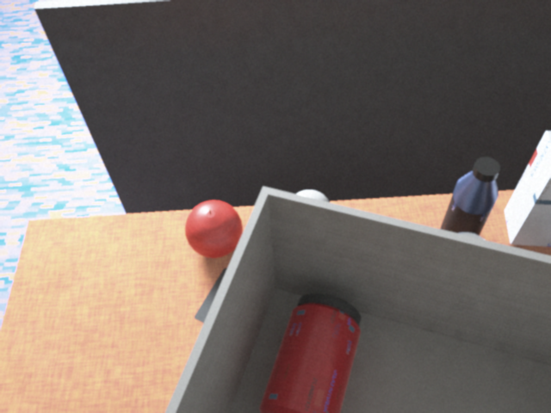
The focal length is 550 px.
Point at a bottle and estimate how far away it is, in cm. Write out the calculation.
Position in the image: (473, 199)
Edges: (455, 189), (494, 204)
Size in the image = √((494 − 455)² + (204 − 189)²) = 42 px
Physical size ≈ 5.1 cm
Distance = focal length × physical size / size in the image = 550 × 5.1 / 42 = 66.8 cm
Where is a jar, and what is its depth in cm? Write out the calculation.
Position in the image: (314, 357)
Edges: (280, 348), (350, 371)
Size in the image = √((350 − 280)² + (371 − 348)²) = 74 px
Physical size ≈ 8.4 cm
Distance = focal length × physical size / size in the image = 550 × 8.4 / 74 = 62.4 cm
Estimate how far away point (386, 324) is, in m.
0.724
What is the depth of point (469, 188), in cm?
69.1
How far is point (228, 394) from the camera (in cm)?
63.5
